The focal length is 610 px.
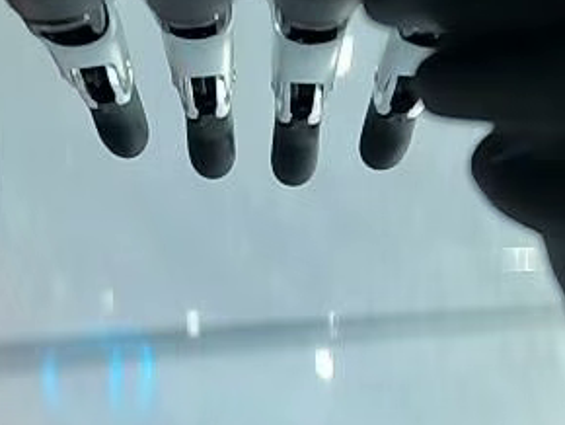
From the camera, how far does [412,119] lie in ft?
0.527

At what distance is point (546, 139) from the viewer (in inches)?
2.78

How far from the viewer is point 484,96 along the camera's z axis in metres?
0.069

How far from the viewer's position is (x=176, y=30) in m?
0.141

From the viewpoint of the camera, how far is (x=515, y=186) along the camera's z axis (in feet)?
0.259

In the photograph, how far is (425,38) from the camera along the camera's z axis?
0.118 meters

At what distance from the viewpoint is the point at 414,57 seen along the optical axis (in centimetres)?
13.0
